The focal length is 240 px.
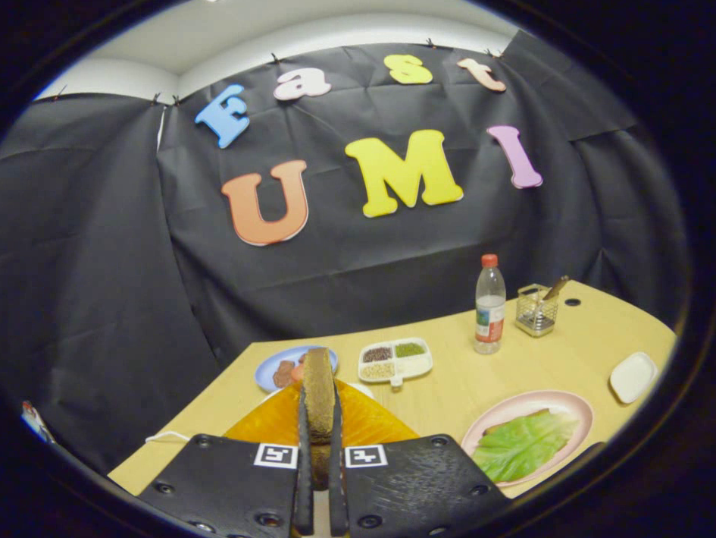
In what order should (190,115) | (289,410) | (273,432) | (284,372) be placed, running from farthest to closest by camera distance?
1. (190,115)
2. (284,372)
3. (289,410)
4. (273,432)

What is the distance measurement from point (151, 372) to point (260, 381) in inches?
18.00

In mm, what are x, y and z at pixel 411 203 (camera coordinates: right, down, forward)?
(190, -257, 804)

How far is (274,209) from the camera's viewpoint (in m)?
0.809

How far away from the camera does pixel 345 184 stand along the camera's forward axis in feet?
2.616

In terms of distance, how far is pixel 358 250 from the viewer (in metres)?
0.825

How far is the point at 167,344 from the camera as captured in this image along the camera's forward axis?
0.612 m

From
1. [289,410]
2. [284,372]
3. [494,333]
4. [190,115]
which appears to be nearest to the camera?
[289,410]

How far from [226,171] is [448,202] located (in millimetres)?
847

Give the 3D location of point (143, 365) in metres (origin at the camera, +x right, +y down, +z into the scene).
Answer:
(-0.677, 0.360, 0.487)

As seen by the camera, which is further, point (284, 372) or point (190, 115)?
point (190, 115)

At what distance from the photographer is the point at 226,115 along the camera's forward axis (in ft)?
2.377

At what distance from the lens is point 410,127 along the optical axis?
75.2 centimetres

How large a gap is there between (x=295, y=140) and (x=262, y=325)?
826 millimetres

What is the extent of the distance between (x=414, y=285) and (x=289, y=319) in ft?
1.532

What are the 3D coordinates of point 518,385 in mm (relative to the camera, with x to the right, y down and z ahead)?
(303, 237, 317)

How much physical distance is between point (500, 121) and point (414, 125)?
0.428 metres

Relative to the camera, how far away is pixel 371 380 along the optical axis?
45.0cm

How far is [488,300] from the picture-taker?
1.424 feet

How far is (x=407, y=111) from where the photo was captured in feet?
2.424

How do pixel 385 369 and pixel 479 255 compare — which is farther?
pixel 479 255

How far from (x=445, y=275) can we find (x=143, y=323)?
1.062m

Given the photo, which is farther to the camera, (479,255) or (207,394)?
(479,255)
